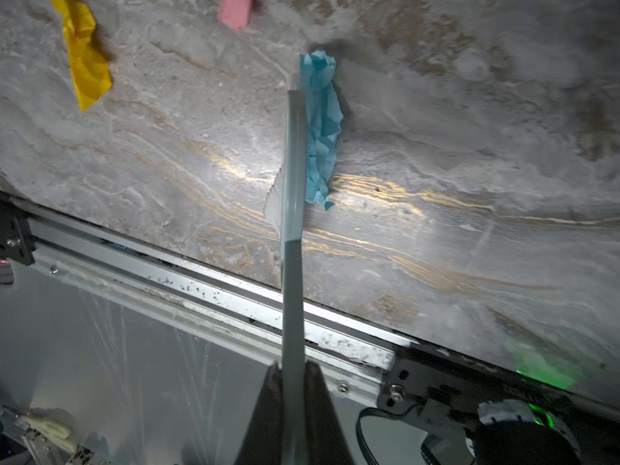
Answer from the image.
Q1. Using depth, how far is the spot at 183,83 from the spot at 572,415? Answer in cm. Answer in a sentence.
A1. From the spot at 183,83 to the spot at 572,415 it is 36.4 cm.

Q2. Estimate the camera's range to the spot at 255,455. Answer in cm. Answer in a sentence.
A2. From the look of it, the spot at 255,455 is 6.2 cm from the camera.

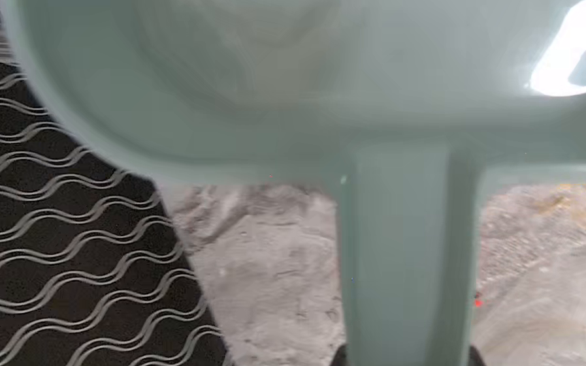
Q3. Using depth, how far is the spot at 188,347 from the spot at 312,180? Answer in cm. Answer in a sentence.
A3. From the spot at 188,347 to the spot at 312,180 it is 63.4 cm.

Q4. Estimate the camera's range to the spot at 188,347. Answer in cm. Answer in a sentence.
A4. From the look of it, the spot at 188,347 is 65.6 cm from the camera.

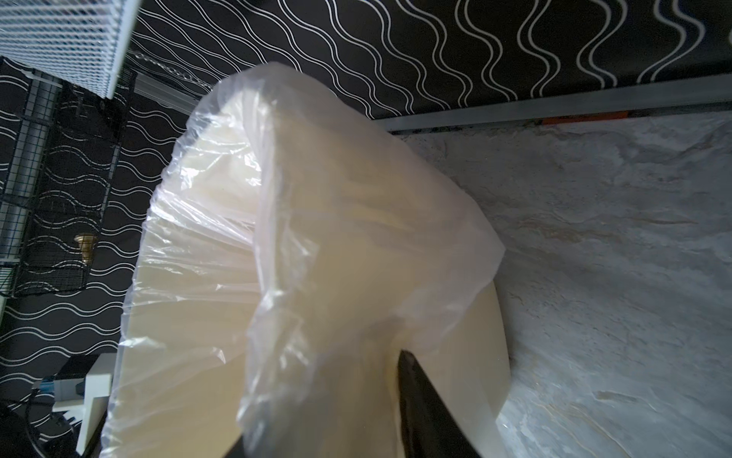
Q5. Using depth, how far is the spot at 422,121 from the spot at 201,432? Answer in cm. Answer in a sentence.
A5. From the spot at 422,121 to the spot at 201,432 it is 39.6 cm.

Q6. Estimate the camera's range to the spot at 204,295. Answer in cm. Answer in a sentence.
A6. From the look of it, the spot at 204,295 is 22.2 cm from the camera.

